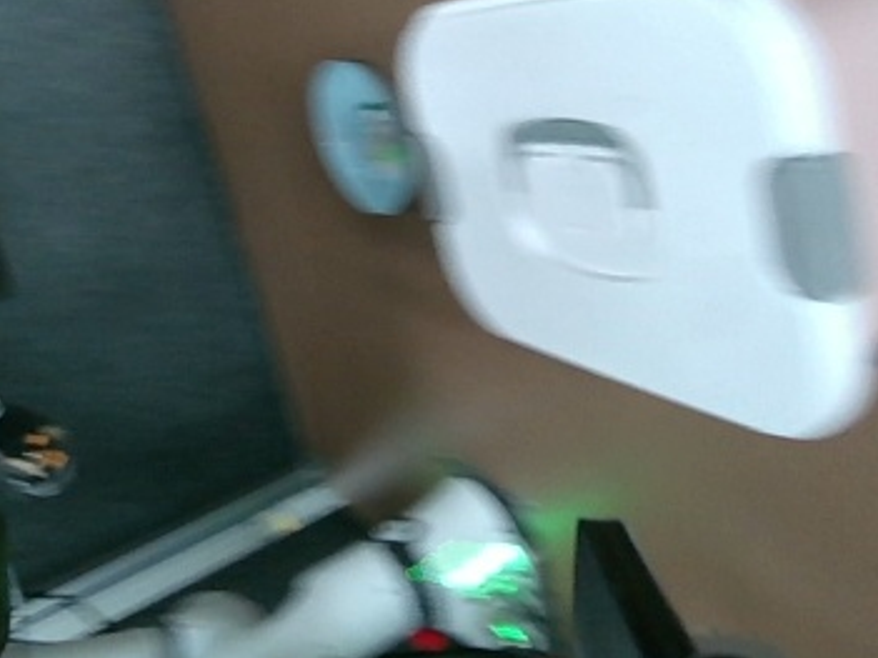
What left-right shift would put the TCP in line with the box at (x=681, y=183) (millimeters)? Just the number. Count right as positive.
171
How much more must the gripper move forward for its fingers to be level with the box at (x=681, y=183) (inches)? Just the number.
12.5
